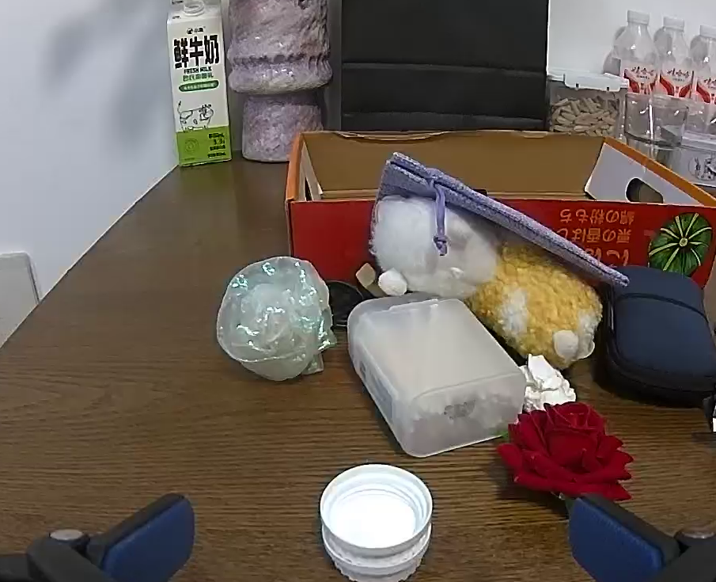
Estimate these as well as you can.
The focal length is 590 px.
Prompt: distance camera the point at x=145, y=563
Response: 4.3 in.

Prompt: Depth reading at the white cap near x=376, y=524?
Response: 8.0 in.

Prompt: Using depth, how far is the point at x=229, y=396 from the white cap near x=376, y=524?
Response: 5.6 in.

